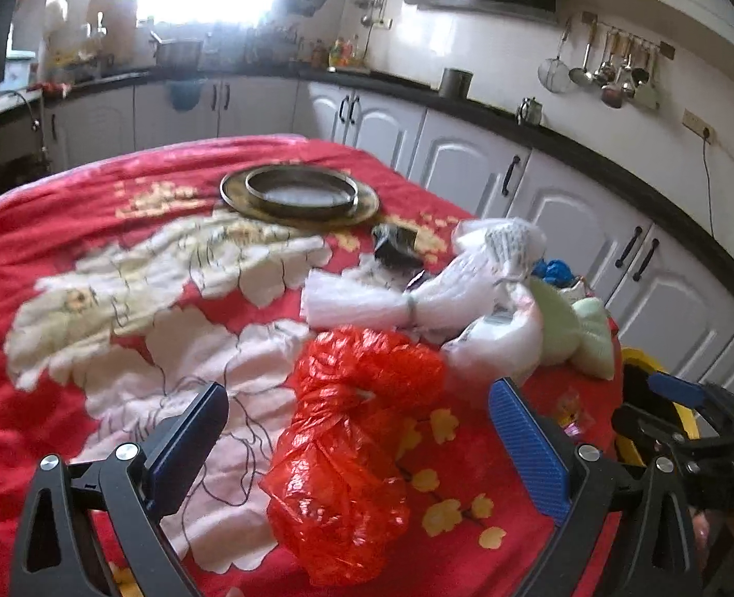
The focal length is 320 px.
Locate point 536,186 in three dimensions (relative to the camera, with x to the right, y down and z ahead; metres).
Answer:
(0.476, -0.311, 0.764)

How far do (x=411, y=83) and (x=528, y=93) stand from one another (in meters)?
0.540

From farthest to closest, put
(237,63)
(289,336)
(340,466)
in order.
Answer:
(237,63) → (289,336) → (340,466)

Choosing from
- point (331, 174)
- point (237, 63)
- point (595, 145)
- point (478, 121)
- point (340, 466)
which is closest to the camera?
point (340, 466)

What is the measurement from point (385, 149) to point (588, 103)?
3.026ft

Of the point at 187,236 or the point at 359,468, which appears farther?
the point at 187,236

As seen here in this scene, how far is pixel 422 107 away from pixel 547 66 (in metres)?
0.673

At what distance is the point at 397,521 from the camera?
98mm

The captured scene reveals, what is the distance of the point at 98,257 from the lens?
0.679 feet

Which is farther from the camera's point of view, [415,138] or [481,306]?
[415,138]

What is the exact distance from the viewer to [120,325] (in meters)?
0.158

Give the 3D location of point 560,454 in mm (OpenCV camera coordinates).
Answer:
(53, 41, 67)

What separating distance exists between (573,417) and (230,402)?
238 mm

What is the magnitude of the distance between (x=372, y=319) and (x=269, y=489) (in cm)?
11.8

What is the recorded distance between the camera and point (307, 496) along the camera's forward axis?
0.288 ft

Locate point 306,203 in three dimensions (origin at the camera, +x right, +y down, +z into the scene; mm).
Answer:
(-72, -115, 368)

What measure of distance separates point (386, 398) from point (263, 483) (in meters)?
0.068

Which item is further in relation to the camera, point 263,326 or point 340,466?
point 263,326

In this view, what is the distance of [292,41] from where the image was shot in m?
1.503

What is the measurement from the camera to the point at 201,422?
84mm

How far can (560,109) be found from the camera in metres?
1.006

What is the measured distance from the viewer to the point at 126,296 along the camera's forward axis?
0.576 ft

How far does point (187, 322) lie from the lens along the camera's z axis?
0.183 m
